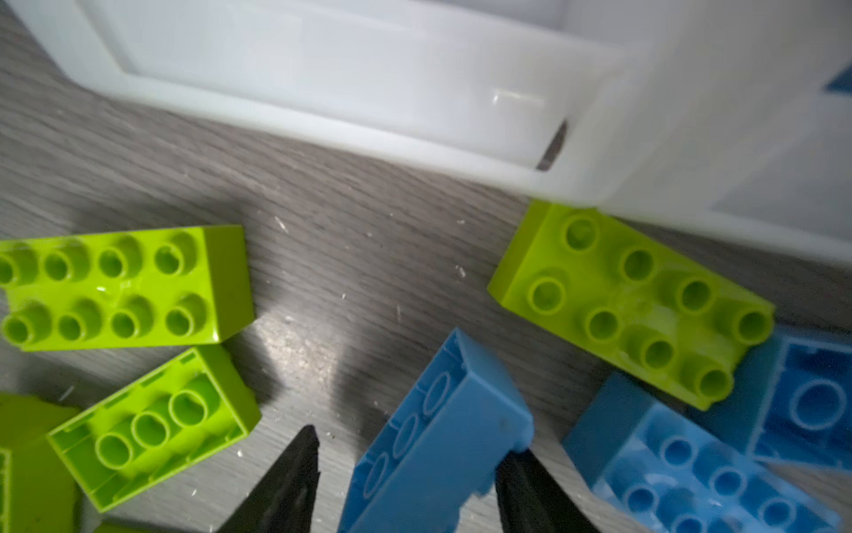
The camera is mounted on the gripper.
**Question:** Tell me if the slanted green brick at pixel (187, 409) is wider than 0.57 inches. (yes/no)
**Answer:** yes

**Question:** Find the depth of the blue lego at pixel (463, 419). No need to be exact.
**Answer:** 3 inches

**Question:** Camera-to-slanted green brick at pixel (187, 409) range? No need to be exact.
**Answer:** 4 inches

